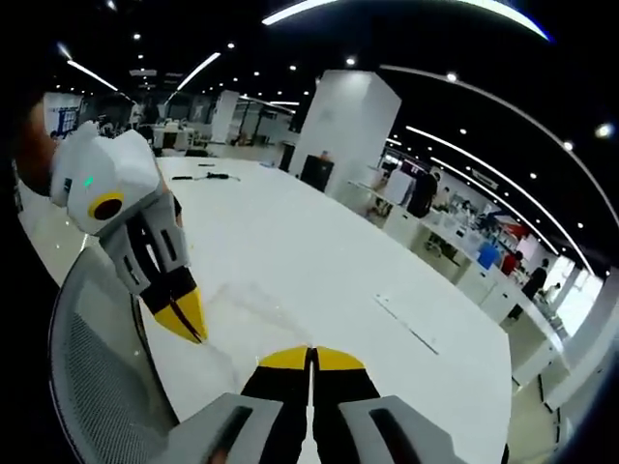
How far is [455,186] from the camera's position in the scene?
4.067 metres

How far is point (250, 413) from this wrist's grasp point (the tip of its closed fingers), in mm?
87

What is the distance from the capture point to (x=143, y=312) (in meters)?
0.285

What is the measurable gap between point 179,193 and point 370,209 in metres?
2.833

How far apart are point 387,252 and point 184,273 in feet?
3.015

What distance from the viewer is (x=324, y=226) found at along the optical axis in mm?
924

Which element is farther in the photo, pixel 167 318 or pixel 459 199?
pixel 459 199

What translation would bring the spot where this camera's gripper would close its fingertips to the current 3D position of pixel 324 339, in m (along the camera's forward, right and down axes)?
(0.279, 0.019, 0.141)

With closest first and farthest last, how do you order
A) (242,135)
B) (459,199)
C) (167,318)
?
(167,318) < (459,199) < (242,135)

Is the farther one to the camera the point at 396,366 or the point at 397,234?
the point at 397,234

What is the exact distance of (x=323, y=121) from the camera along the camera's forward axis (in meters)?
2.302

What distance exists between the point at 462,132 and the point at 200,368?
4.316 meters

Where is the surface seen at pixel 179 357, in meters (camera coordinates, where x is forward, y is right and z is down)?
(0.257, -0.220, 0.184)

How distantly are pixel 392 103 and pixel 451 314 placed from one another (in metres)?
2.838

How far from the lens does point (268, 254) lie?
60.1cm

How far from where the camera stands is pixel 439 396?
322 mm

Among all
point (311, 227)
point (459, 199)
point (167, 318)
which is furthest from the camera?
point (459, 199)

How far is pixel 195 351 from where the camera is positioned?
0.281 metres

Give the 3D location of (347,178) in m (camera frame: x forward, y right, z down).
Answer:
(2.536, 0.489, -0.913)

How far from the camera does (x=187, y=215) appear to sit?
2.042ft

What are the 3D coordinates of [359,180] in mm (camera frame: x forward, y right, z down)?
(2654, 675, -935)

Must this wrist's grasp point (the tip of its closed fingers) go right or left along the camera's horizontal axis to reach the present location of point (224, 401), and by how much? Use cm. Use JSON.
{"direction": "left", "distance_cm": 3.9}

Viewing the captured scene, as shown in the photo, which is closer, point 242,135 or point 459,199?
point 459,199

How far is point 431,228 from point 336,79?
2257 mm

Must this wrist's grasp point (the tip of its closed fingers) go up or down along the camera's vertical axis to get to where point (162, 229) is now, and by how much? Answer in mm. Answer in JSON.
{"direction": "up", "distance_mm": 71}

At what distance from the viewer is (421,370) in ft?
1.275

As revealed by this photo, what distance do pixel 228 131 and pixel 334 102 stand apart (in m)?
3.922
